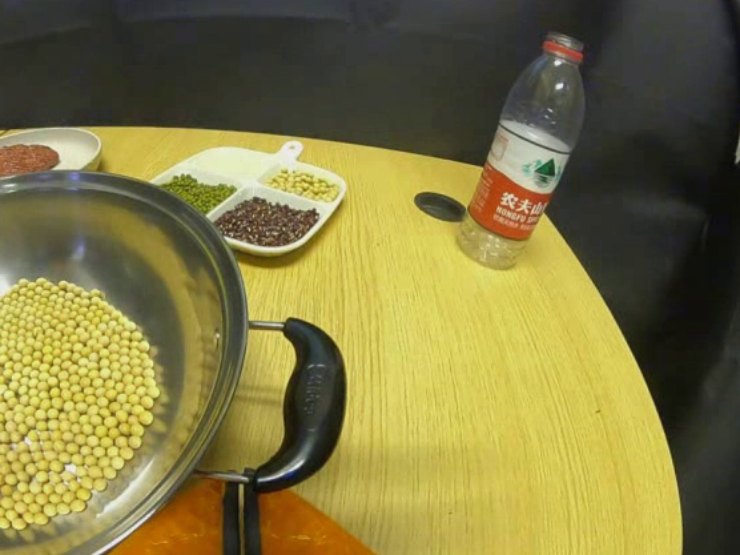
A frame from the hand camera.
Is the spot at pixel <393, 240> nearer the camera than the spot at pixel <382, 67>, or is it the reverse?
Answer:
The spot at pixel <393, 240>.
Out of the spot at pixel <438, 389> and the spot at pixel <65, 443>, which one is the farther away?
Answer:
The spot at pixel <438, 389>.
Estimate the distance from the camera to the spot at pixel <386, 429>. Give it in centimetres. No need to be exact.
Answer:
21 centimeters.
Judging by depth only, is the spot at pixel <471, 264> nearer to the viewer than the spot at pixel <36, 246>?
Answer:
No.
